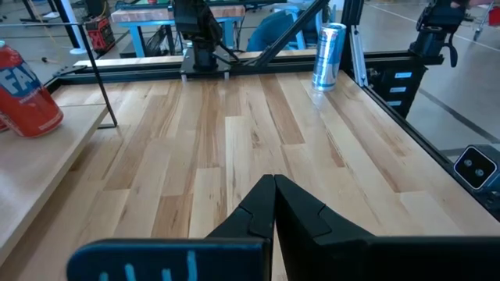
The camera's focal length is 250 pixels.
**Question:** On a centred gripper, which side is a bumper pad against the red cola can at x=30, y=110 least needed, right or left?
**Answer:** Right.

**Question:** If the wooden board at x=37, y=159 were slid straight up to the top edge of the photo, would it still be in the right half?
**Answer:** No.

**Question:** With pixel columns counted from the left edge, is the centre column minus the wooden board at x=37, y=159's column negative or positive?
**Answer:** Positive.

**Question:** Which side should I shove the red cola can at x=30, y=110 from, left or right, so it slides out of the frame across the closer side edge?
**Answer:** Right.

